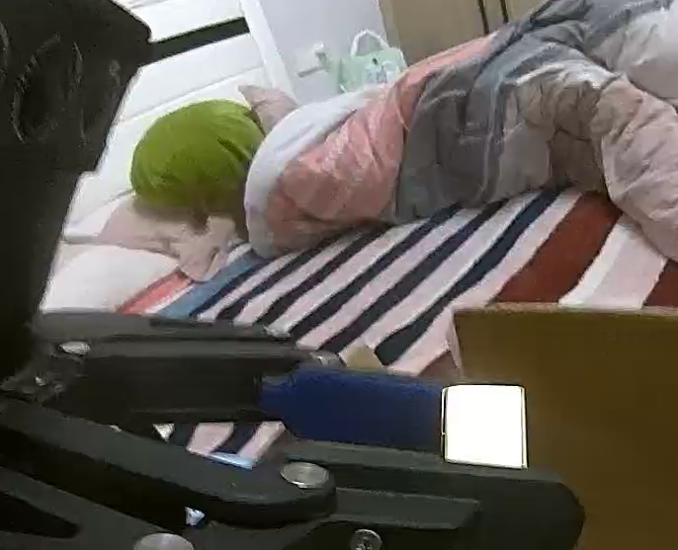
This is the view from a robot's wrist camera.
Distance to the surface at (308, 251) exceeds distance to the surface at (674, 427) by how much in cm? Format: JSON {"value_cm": 72.5}
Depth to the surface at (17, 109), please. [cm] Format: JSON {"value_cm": 10.3}
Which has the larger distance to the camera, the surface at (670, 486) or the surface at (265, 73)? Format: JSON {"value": "surface at (265, 73)"}
